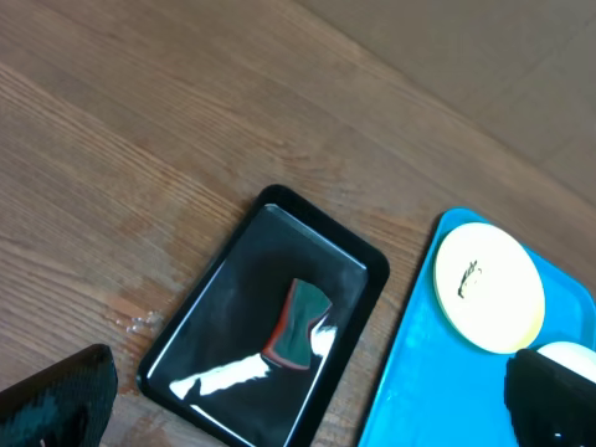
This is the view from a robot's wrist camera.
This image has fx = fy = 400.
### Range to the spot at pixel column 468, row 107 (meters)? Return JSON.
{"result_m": 0.679}

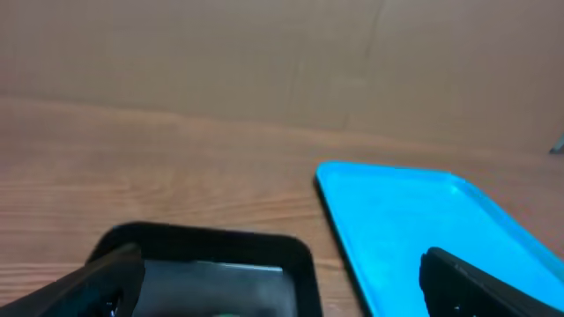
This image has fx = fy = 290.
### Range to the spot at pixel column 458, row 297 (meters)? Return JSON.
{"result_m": 0.077}

